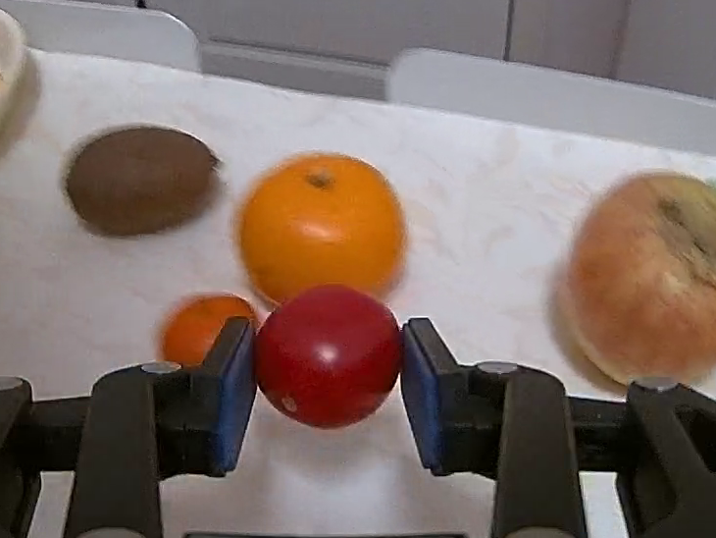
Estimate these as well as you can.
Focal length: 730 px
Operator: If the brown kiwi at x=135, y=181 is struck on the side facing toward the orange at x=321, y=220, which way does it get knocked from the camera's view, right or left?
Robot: left
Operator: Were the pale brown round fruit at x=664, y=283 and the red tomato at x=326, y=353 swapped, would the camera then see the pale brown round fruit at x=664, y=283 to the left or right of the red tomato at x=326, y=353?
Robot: left
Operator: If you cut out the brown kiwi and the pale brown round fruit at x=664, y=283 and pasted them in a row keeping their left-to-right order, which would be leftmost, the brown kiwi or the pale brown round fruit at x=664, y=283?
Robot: the brown kiwi
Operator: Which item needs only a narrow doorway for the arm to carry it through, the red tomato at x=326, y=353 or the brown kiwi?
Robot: the red tomato
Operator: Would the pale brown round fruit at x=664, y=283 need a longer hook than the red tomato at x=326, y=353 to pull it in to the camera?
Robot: yes
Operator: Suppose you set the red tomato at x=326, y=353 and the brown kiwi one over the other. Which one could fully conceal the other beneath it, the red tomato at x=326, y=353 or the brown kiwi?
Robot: the brown kiwi
